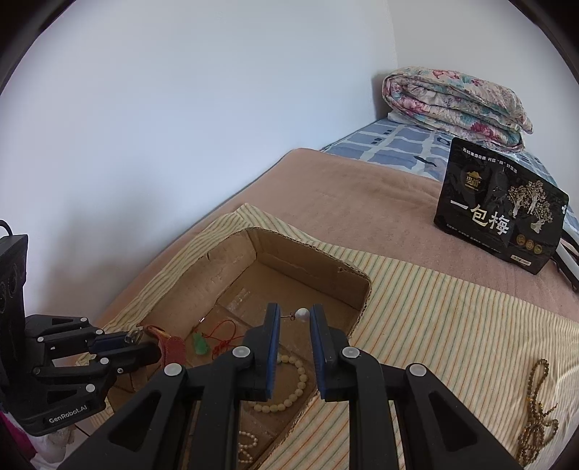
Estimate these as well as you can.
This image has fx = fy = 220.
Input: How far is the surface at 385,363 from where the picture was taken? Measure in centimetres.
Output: Approximately 18.8 centimetres.
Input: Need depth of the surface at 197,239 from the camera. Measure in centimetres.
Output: That's 36.1 centimetres.
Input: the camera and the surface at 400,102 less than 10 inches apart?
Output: nope
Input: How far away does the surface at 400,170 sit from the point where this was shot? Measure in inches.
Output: Depth: 17.6 inches.
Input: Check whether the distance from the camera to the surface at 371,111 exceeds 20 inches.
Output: yep
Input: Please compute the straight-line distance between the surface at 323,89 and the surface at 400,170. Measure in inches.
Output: roughly 14.4 inches
